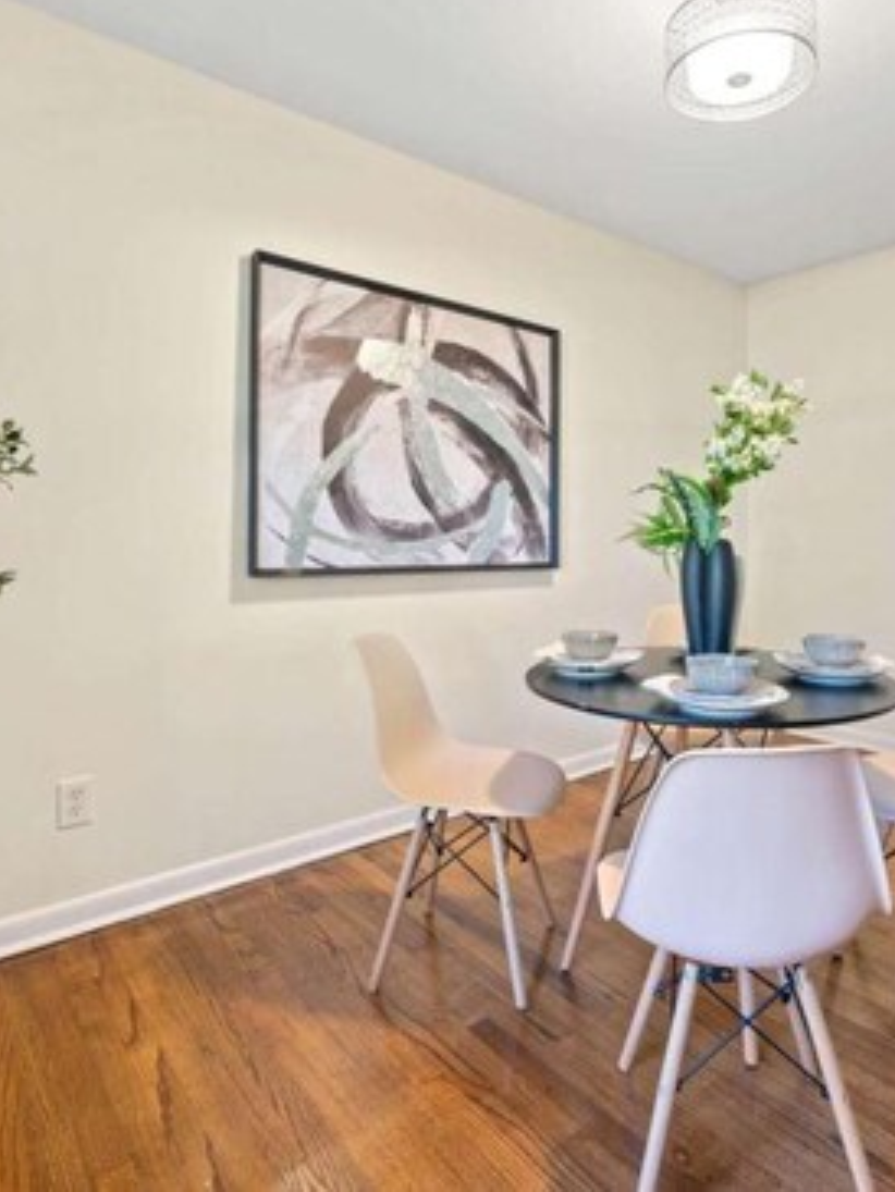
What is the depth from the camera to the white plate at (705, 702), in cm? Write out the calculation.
Edge pixels: (642, 686), (790, 697)
Real span parallel to the image plane: about 31.2 cm
Span in pixels = sqrt((790 - 642)^2 + (697 - 686)^2) = 148 px
Focal length: about 760 px
Depth = focal length * real span / span in pixels = 760 * 31.2 / 148 = 160.2 cm
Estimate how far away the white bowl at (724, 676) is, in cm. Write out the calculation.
Edge pixels: (683, 674), (755, 674)
Real span parallel to the image plane: about 15.4 cm
Span in pixels = 755 - 683 = 72 px
Depth = focal length * real span / span in pixels = 760 * 15.4 / 72 = 162.6 cm
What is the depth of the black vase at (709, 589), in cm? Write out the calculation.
Edge pixels: (717, 539), (725, 653)
Real span parallel to the image plane: about 29.7 cm
Span in pixels = sqrt((725 - 717)^2 + (653 - 539)^2) = 114 px
Depth = focal length * real span / span in pixels = 760 * 29.7 / 114 = 198.0 cm
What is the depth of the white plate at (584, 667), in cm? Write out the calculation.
Edge pixels: (538, 657), (637, 662)
Real span parallel to the image plane: about 25.4 cm
Span in pixels = sqrt((637 - 538)^2 + (662 - 657)^2) = 99 px
Depth = focal length * real span / span in pixels = 760 * 25.4 / 99 = 195.0 cm
